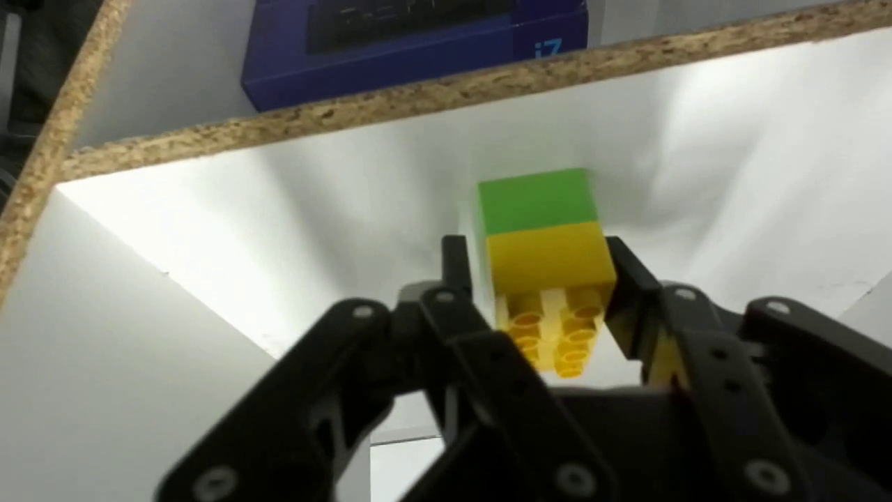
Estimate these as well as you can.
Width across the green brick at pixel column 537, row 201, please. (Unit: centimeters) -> around 1.7 centimeters
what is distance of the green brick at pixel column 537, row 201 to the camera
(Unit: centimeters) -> around 15.2 centimeters
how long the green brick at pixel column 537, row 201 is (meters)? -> around 0.033 meters
